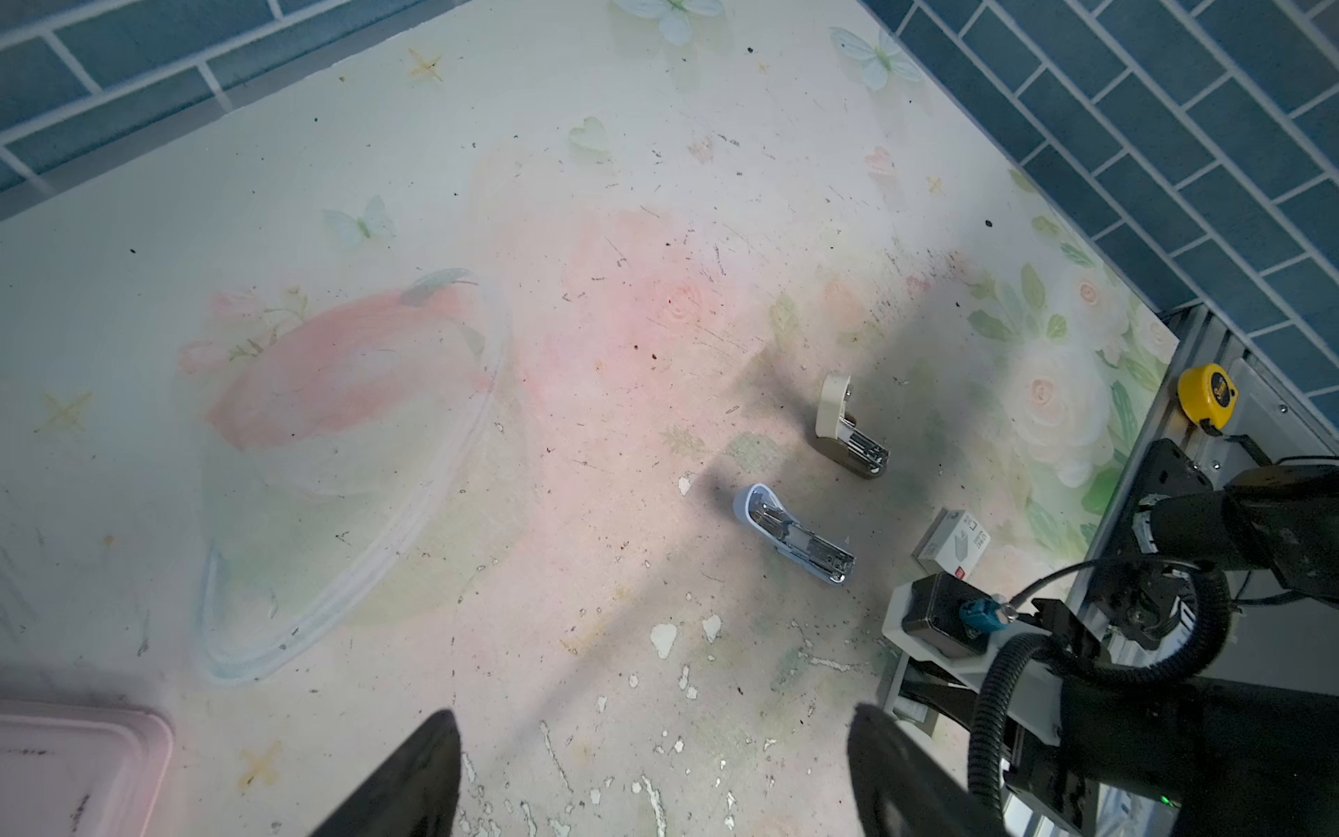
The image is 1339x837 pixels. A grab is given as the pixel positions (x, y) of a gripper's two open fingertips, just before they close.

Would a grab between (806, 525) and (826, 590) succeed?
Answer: No

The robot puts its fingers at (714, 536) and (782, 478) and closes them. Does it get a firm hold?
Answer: Yes

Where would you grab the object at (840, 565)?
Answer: [[749, 559], [773, 478]]

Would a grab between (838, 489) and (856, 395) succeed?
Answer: Yes

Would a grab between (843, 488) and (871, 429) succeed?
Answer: Yes

